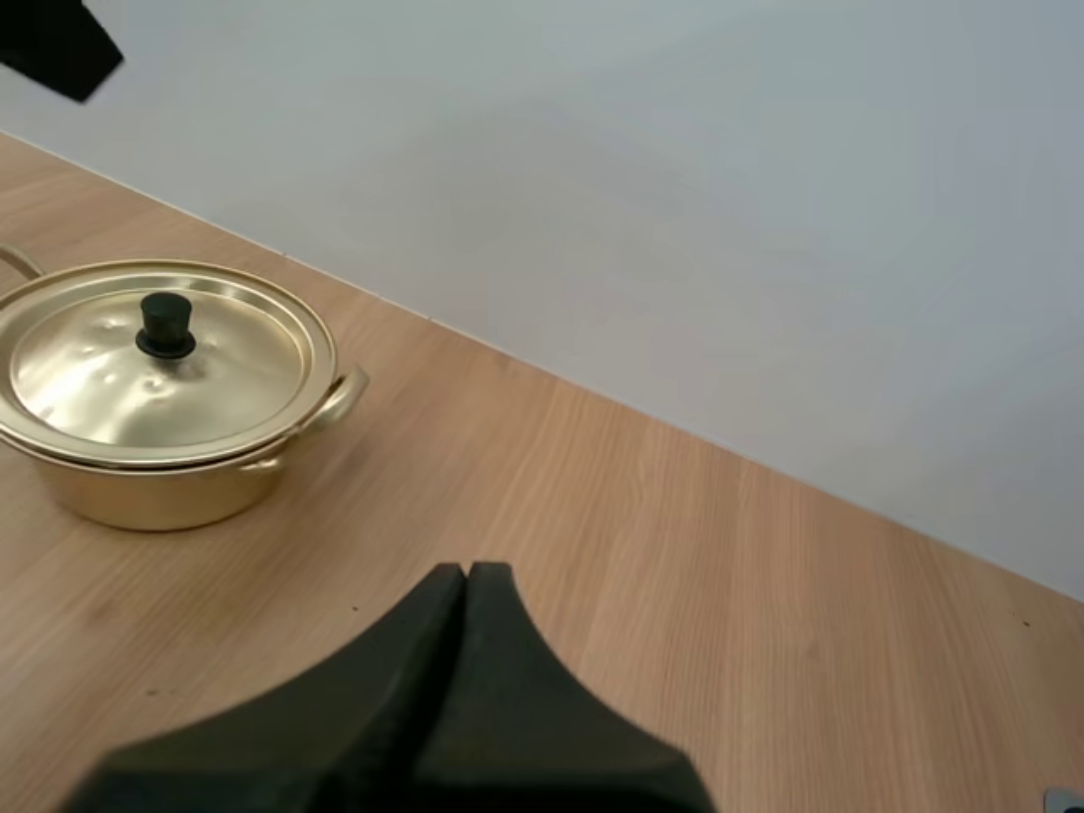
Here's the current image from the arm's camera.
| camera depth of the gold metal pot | 0.32 metres |
